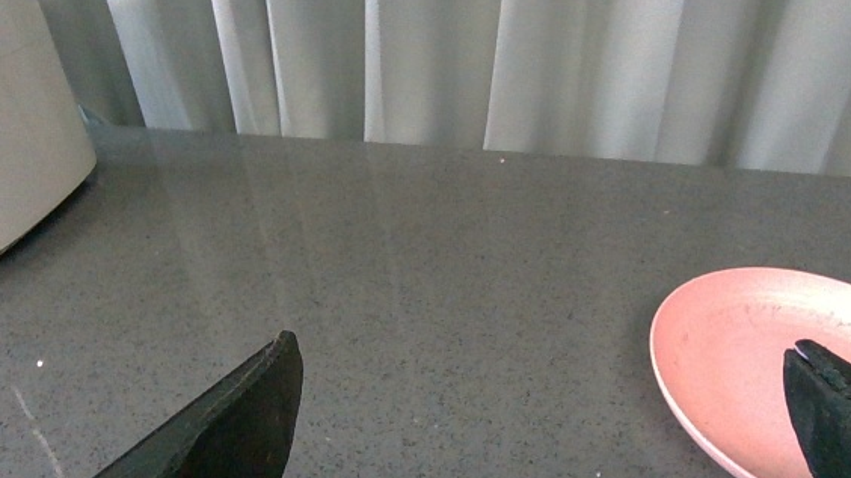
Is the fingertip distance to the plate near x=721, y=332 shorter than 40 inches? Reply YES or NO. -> YES
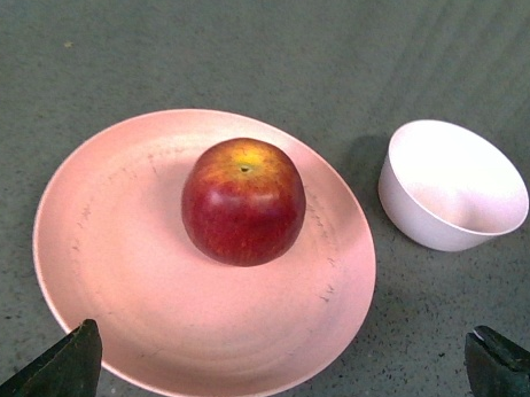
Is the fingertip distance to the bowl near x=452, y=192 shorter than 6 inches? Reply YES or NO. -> NO
